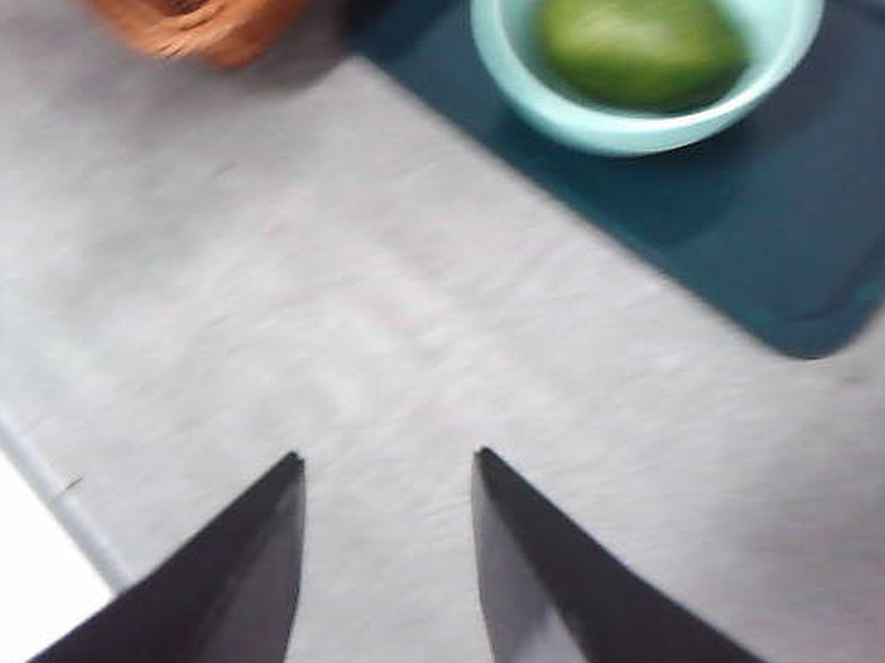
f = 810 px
is the robot's hand on the left or right of the dark tray near (792, 221) in this shot?
A. left
B. right
A
Moving forward 27 centimetres, would the gripper's fingertips stop short of the dark tray near (792, 221)?
A. No
B. Yes
A
